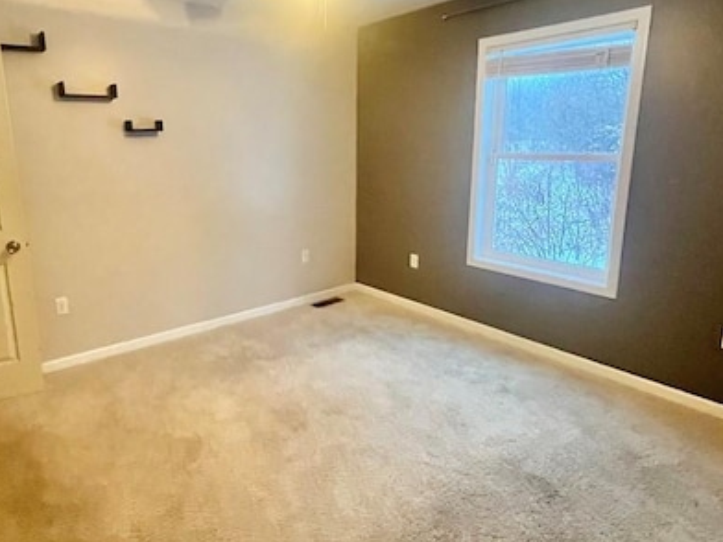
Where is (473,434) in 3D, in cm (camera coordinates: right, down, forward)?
(52, 79, 261)

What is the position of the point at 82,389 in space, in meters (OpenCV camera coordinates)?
(-1.68, 0.71, 2.77)

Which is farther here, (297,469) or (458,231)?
(458,231)

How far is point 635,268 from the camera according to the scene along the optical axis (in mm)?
3046

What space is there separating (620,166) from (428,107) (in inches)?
54.9

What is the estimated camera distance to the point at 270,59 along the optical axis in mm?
3588

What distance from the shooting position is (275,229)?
398 cm

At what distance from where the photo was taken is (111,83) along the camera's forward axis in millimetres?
2820

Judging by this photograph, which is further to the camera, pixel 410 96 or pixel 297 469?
pixel 410 96

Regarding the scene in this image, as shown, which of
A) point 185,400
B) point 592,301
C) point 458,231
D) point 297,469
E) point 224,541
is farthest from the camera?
point 458,231

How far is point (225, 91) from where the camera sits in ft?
11.1

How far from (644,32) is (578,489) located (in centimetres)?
227

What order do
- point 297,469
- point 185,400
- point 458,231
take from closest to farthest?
point 297,469
point 185,400
point 458,231

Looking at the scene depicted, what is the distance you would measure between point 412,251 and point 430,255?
186mm

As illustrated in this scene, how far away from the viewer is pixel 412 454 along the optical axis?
2420 millimetres

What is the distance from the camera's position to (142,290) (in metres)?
3.29

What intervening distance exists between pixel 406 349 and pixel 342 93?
7.24 ft

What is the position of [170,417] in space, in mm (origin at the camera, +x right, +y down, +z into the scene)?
(-1029, 773, 2553)

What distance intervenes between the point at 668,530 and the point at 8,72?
3762mm

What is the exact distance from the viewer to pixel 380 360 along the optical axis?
333 cm

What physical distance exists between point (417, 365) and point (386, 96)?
2174mm

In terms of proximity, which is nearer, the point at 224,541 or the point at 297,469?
the point at 224,541

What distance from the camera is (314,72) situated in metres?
3.90
